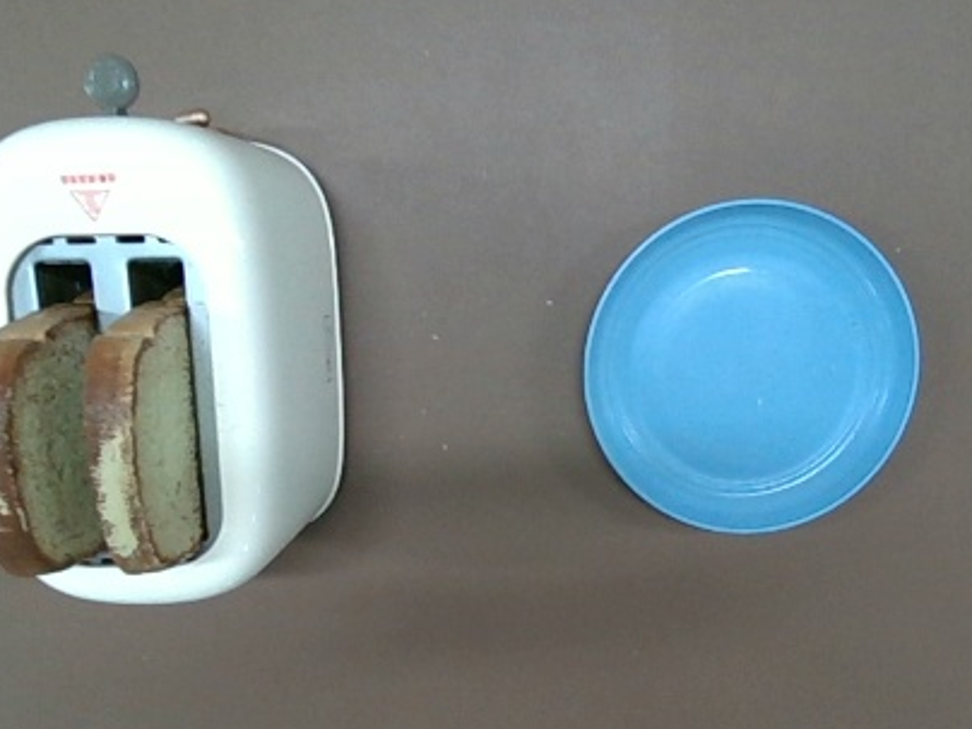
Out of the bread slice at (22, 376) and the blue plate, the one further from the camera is the blue plate.
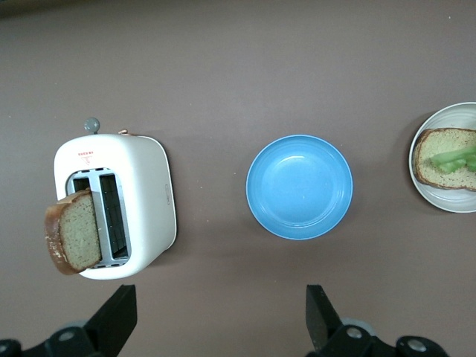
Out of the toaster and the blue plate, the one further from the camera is the blue plate.
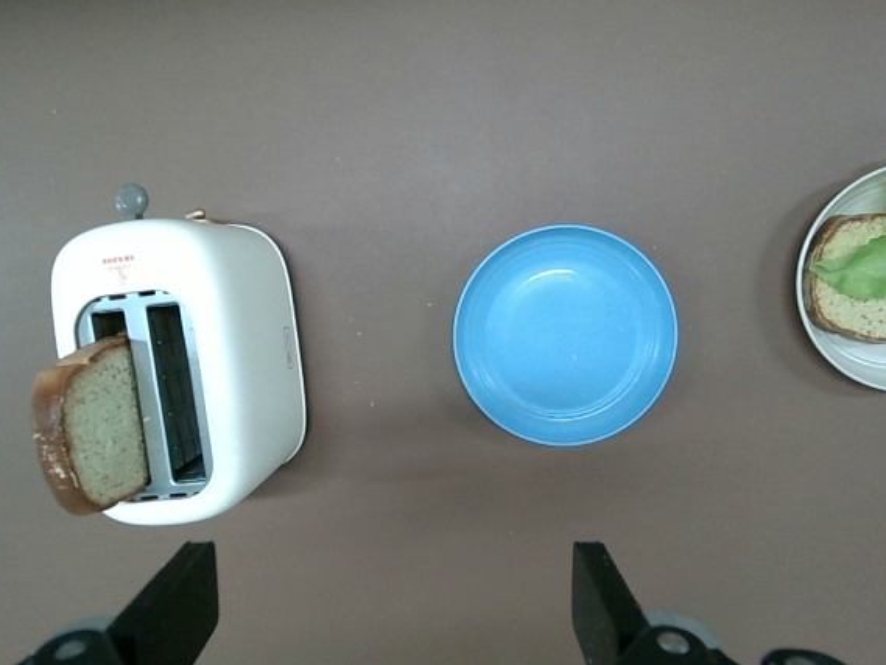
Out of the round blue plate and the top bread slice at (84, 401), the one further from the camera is the round blue plate.
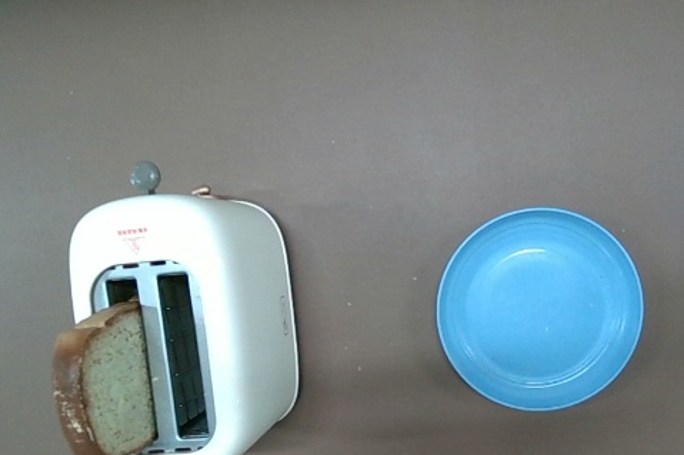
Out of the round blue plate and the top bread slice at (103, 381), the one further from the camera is the round blue plate.
